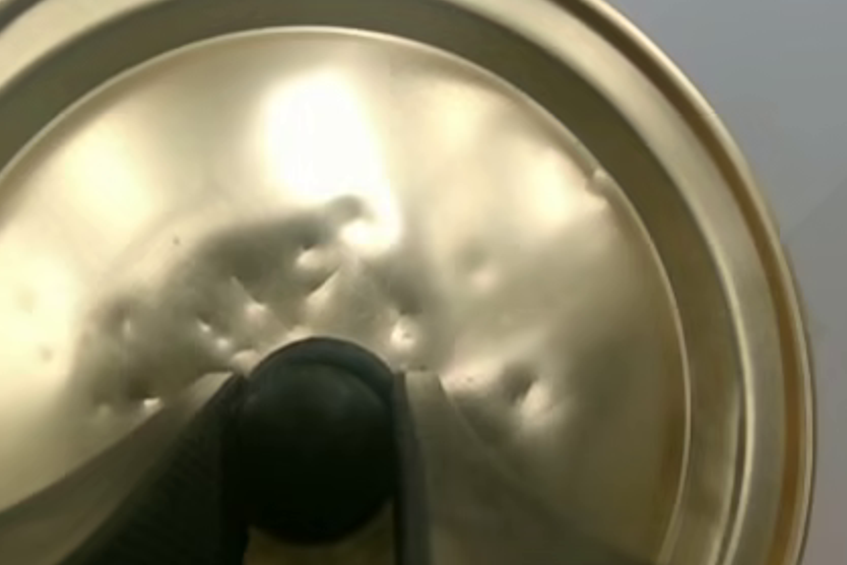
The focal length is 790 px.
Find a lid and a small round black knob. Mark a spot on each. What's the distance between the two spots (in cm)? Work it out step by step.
Lid: at (230, 135), depth ≈ 14.6 cm
Small round black knob: at (311, 470), depth ≈ 11.5 cm
Offset in the image plane ≈ 5.5 cm
Depth offset = 14.6 - 11.5 = 3.1 cm
Straight-line distance = sqrt(offset in the image plane^2 + depth offset^2) = sqrt(5.5^2 + 3.1^2) = 6.3 cm
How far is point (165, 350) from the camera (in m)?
0.14
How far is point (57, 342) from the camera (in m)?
0.14
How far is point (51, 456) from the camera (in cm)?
13.9
